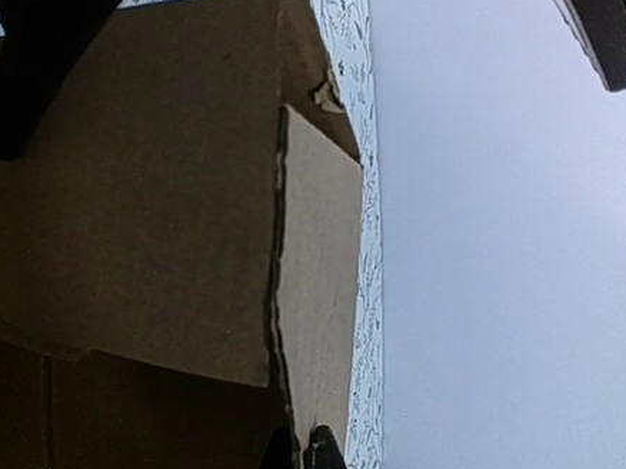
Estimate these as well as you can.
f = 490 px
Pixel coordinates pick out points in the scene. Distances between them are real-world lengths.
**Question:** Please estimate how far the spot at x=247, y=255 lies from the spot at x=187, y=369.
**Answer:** about 2.0 centimeters

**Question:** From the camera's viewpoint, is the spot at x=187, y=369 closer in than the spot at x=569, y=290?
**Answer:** yes

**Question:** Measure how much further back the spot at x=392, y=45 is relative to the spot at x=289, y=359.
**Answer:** about 49.3 centimeters

